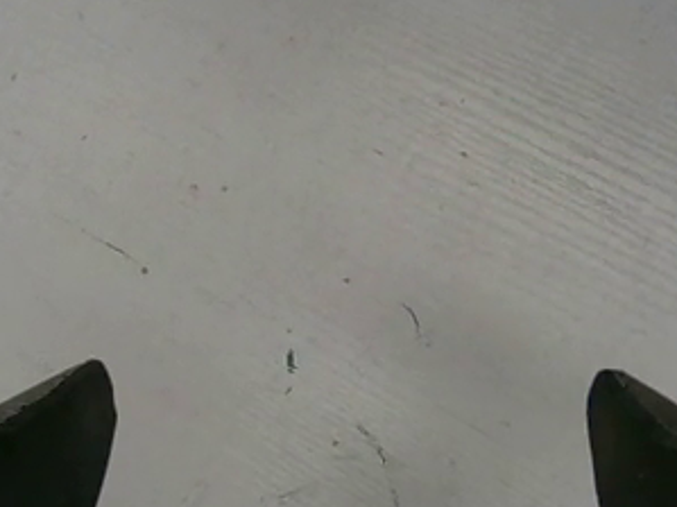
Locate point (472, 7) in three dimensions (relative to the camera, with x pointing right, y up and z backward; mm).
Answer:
(45, 83, -301)

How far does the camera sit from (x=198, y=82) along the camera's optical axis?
0.318 m

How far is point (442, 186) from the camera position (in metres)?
0.302

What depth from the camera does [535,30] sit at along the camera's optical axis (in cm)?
29.7

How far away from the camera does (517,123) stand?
29.8 centimetres

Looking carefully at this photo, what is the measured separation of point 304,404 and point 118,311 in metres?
0.075

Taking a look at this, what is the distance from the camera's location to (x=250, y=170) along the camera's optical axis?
31.4 cm

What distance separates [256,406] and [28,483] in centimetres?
20.0

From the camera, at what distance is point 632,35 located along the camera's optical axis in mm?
292

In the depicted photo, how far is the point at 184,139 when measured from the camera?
31.8 cm

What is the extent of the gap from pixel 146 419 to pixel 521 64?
181 mm

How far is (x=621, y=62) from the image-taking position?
0.292m

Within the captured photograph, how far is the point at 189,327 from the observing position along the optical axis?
318mm

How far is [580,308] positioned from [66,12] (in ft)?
0.688

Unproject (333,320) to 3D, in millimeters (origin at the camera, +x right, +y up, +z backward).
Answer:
(-1, -23, -308)

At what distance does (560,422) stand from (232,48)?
17.2 cm

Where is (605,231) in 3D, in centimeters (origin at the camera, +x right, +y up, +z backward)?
(8.9, 0.7, -29.3)

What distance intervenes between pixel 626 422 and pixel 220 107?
221 mm
